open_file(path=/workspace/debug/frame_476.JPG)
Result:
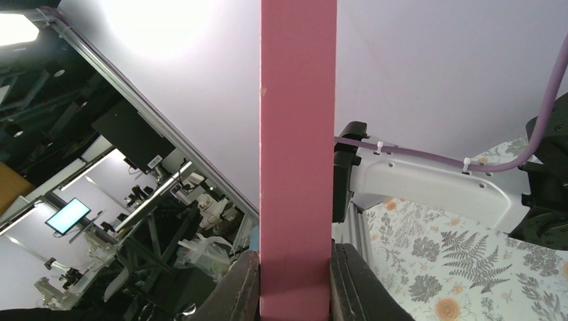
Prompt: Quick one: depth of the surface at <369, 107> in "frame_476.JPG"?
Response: 748 mm

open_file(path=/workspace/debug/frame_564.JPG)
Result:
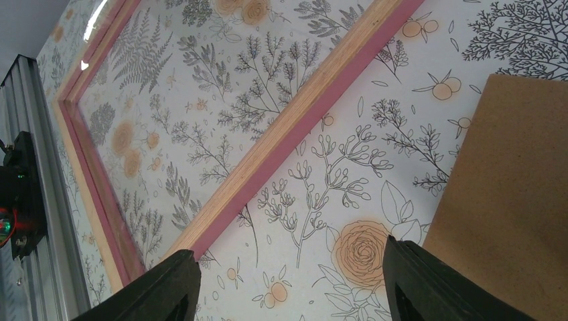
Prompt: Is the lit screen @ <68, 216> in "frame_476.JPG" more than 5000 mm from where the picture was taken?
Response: nope

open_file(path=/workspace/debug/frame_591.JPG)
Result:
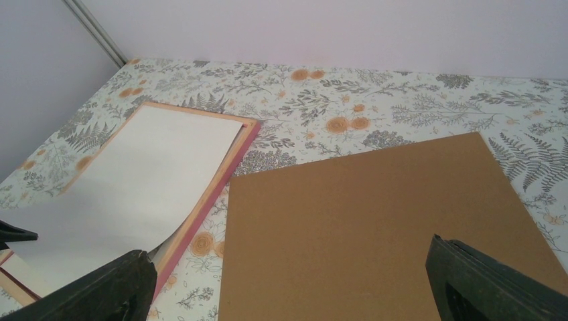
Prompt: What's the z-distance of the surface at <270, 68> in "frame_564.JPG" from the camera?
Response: 233 mm

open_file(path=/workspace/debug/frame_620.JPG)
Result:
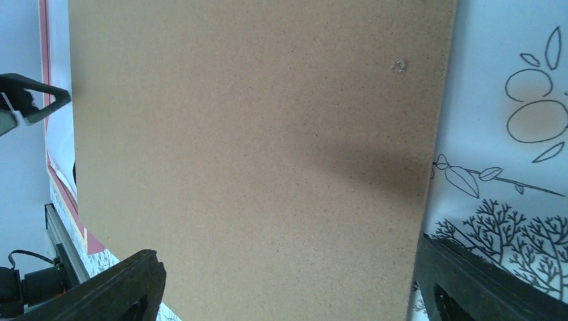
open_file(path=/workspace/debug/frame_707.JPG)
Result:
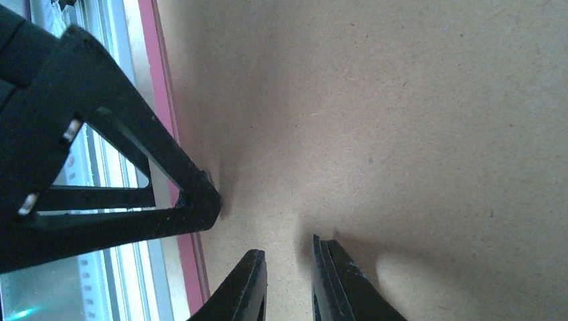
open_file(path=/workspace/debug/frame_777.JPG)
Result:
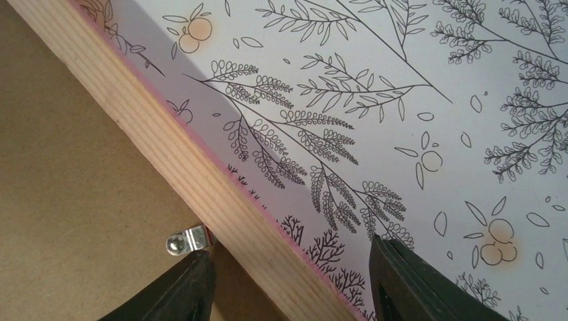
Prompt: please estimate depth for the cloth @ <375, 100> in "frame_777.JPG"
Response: 113 mm

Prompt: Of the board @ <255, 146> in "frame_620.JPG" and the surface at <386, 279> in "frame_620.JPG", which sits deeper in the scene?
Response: the board @ <255, 146> in "frame_620.JPG"

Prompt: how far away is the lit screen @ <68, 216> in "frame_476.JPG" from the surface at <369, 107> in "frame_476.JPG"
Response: 3343 mm

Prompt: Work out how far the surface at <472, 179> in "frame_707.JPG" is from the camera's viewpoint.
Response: 76 mm

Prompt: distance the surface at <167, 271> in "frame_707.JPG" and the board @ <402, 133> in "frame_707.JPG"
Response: 146 mm

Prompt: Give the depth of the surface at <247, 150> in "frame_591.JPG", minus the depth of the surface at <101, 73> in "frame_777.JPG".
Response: 445 mm

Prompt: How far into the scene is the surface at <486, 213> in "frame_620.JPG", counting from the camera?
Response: 84 mm

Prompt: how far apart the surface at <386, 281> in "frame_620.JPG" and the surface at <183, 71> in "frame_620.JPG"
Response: 166 mm

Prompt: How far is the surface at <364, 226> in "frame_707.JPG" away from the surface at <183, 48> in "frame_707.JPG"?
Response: 125 mm

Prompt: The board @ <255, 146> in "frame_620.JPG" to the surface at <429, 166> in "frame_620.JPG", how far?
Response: 82 mm

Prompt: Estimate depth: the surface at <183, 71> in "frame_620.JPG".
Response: 184 mm

